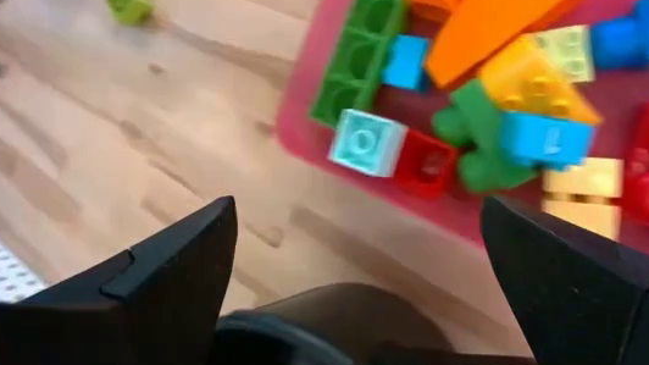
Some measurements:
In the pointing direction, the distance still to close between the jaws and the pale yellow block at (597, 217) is 7.9 centimeters.
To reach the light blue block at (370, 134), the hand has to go right.
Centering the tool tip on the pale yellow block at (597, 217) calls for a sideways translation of 12.4 centimeters to the right.
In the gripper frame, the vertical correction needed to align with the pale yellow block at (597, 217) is 4.5 centimeters down.
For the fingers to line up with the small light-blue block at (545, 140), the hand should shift 8.9 centimeters to the right.
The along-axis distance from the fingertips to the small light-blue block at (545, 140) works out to 7.6 centimeters.
